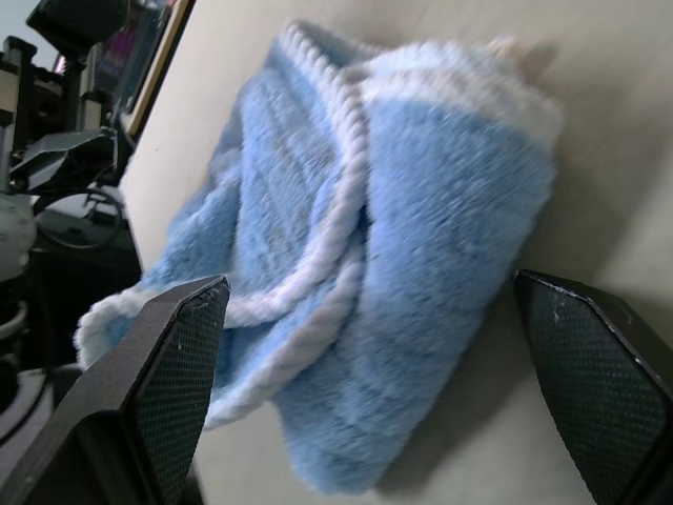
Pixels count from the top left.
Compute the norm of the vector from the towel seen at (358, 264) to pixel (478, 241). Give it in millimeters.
27 millimeters

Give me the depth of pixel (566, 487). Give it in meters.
0.079 meters

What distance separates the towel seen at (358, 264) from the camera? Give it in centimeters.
9.4 centimeters

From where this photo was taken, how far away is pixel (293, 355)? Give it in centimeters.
9.7 centimeters

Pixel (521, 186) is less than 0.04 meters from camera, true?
no

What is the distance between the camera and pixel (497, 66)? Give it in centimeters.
8.7 centimeters

